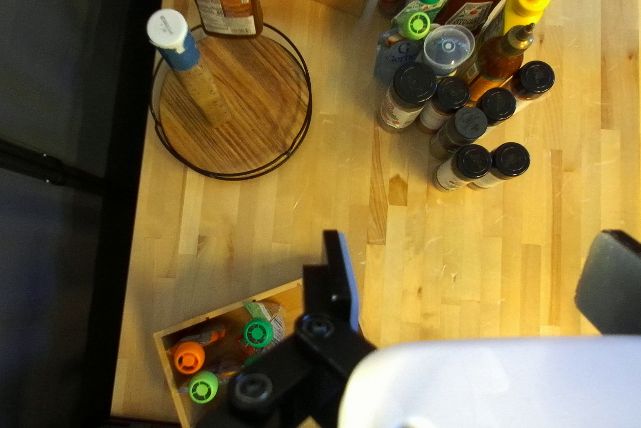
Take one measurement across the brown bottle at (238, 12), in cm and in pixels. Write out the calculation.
Real span: about 7.7 cm
Edges: (199, 12), (261, 12)
Span in the image = 261 - 199 = 62 px
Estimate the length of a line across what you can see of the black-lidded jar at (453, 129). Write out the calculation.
Real span: about 4.0 cm
Edges: (446, 121), (467, 144)
Span in the image = sqrt((467 - 446)^2 + (144 - 121)^2) = 31 px
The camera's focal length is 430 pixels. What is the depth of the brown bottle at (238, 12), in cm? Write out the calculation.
Distance = focal length * real span / span in the image = 430 * 7.7 / 62 = 53.4 cm
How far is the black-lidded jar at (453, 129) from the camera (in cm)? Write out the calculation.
Distance = focal length * real span / span in the image = 430 * 4.0 / 31 = 55.5 cm
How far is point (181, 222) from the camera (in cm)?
65.7
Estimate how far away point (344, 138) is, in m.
0.66
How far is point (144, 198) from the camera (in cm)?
66.5
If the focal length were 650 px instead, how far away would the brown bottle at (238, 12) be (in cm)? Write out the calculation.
Distance = focal length * real span / span in the image = 650 * 7.7 / 62 = 80.7 cm
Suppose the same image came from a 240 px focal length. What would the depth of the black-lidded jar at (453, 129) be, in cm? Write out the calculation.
Distance = focal length * real span / span in the image = 240 * 4.0 / 31 = 31.0 cm
